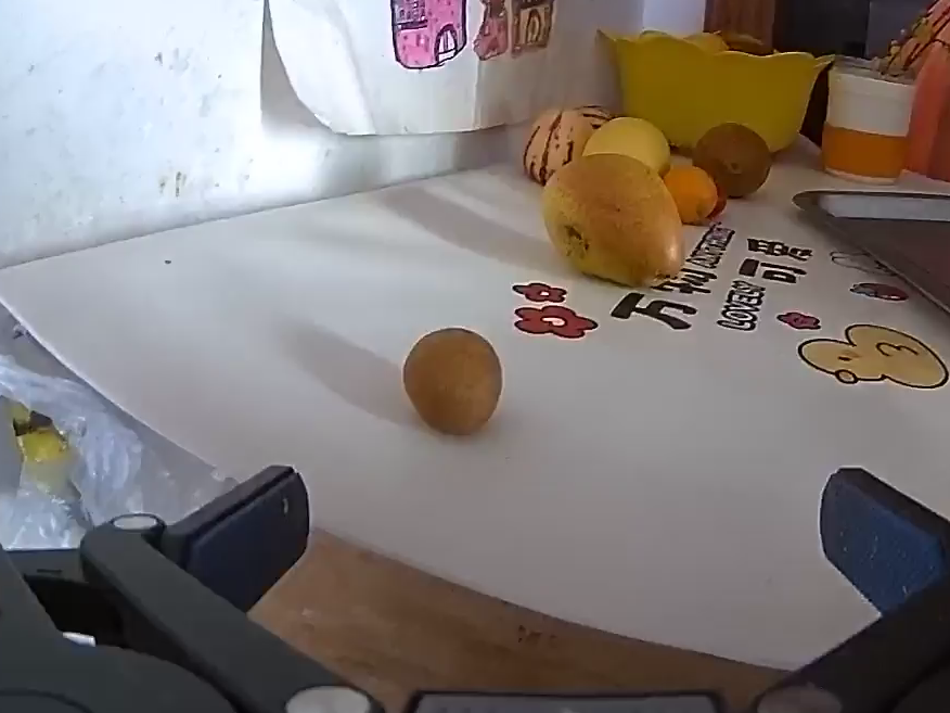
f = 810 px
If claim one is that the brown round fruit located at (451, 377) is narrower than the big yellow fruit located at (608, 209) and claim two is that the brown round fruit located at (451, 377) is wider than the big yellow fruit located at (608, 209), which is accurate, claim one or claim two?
Claim one
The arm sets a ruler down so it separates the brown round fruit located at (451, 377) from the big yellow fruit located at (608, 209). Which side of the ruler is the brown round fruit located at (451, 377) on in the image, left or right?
Left
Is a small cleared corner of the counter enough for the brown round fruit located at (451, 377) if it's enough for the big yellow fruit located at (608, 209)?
Yes
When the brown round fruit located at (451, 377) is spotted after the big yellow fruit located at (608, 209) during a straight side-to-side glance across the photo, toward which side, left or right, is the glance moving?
Left
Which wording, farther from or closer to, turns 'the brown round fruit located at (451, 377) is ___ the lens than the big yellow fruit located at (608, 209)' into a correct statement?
Closer to
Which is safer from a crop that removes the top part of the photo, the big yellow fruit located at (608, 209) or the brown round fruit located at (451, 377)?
The brown round fruit
